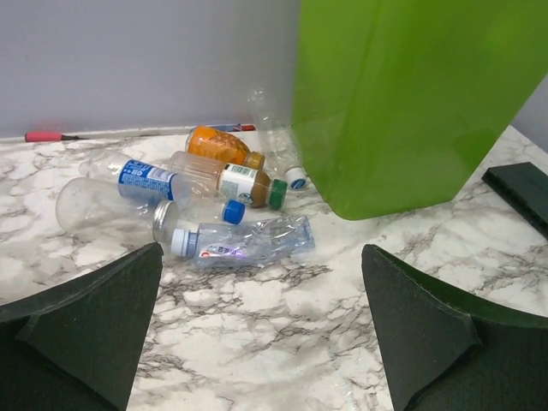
Distance of the bottle at 244,184 from the gripper fingertips in cm? Leave out the unit.
=> 31.9
